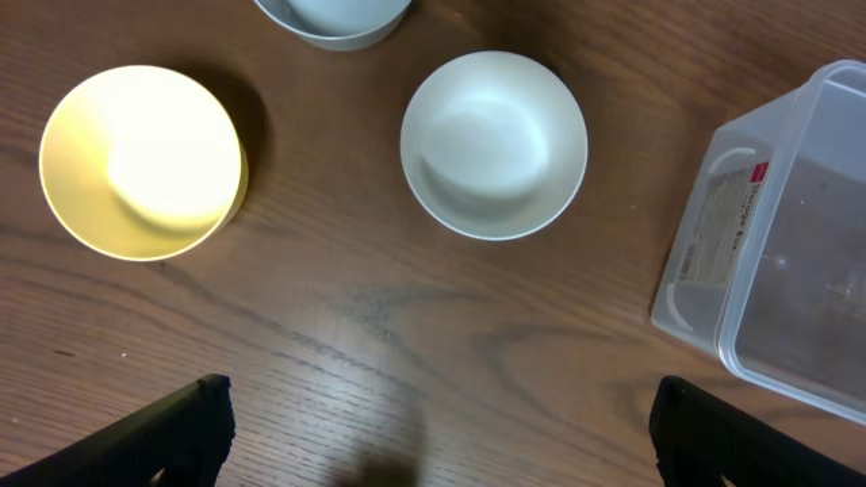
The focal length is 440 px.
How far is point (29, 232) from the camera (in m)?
0.305
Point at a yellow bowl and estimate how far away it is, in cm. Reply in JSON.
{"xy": [142, 161], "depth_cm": 30.6}
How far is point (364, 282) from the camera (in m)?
0.318
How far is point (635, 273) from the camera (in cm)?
32.9
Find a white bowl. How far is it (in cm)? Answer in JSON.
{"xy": [494, 127], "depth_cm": 32.1}
